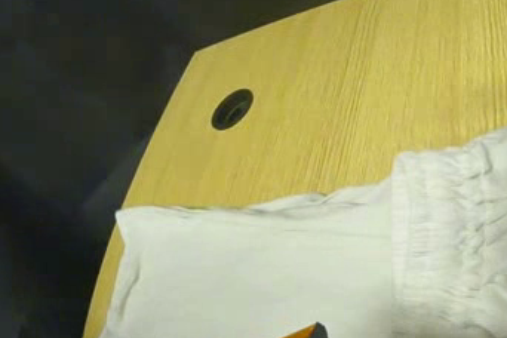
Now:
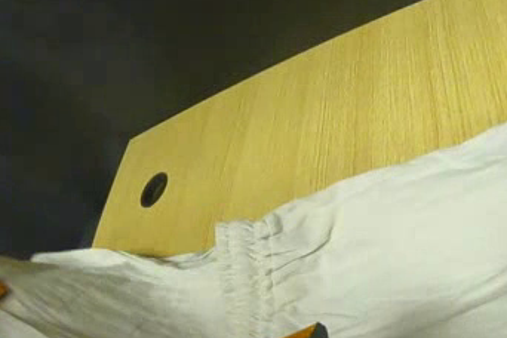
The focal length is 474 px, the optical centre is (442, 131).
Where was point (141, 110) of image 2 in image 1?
[221, 16]
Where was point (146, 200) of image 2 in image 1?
[219, 121]
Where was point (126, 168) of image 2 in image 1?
[190, 82]
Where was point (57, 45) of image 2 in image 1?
out of view
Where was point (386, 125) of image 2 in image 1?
out of view
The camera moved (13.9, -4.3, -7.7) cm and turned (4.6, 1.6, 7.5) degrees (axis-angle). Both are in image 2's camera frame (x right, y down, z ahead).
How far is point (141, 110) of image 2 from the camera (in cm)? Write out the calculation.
In image 1: (221, 16)
Lens distortion: too large to triangulate
Depth by eye ~ 53.2 cm
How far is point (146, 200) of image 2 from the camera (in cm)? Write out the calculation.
In image 1: (219, 121)
Lens distortion: too large to triangulate
Depth by eye ~ 52.1 cm
